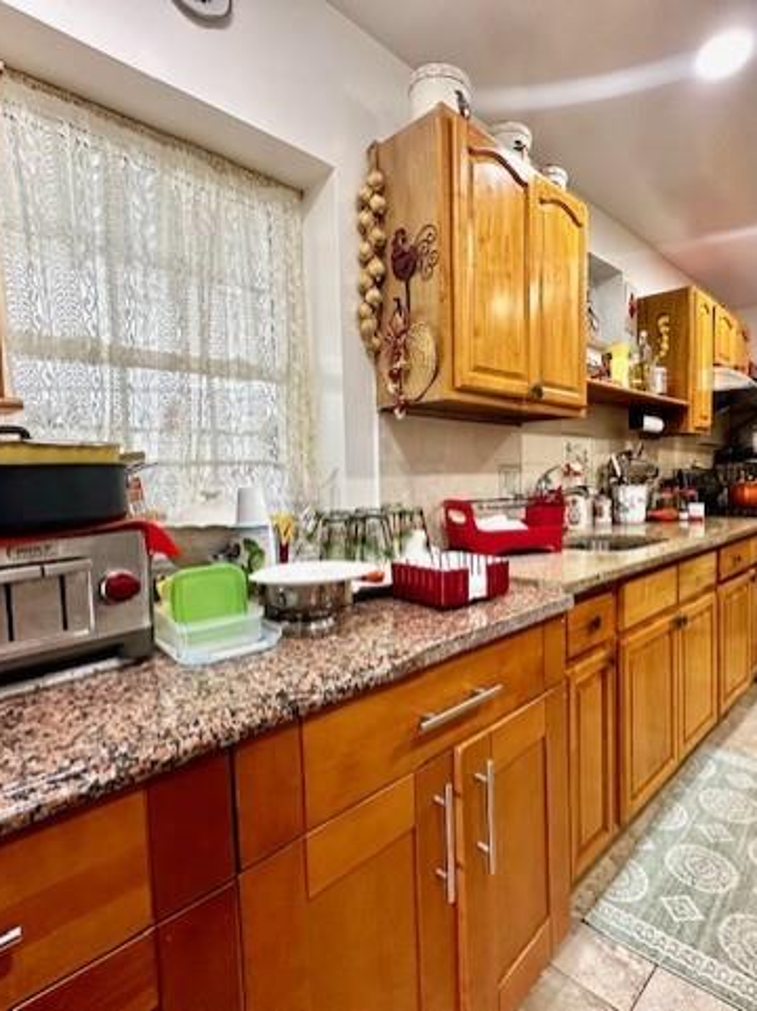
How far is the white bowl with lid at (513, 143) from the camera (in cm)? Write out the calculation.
Edge pixels: (488, 132), (532, 132)
Physical size ~ 13.5 cm
Apparent size = 532 - 488 = 44 px
Focal length ~ 540 px
Depth = focal length * physical size / apparent size = 540 * 13.5 / 44 = 165.7 cm
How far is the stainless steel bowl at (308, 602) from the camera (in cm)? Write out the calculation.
Edge pixels: (250, 574), (381, 574)
Physical size ~ 23.7 cm
Apparent size = 381 - 250 = 131 px
Depth = focal length * physical size / apparent size = 540 * 23.7 / 131 = 97.7 cm
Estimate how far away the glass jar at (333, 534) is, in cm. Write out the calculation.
Edge pixels: (335, 509), (335, 559)
Physical size ~ 12.6 cm
Apparent size = 559 - 509 = 50 px
Depth = focal length * physical size / apparent size = 540 * 12.6 / 50 = 136.1 cm
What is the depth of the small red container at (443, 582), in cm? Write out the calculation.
Edge pixels: (392, 588), (510, 578)
Physical size ~ 25.6 cm
Apparent size = sqrt((510 - 392)**2 + (588 - 578)**2) = 118 px
Depth = focal length * physical size / apparent size = 540 * 25.6 / 118 = 117.2 cm
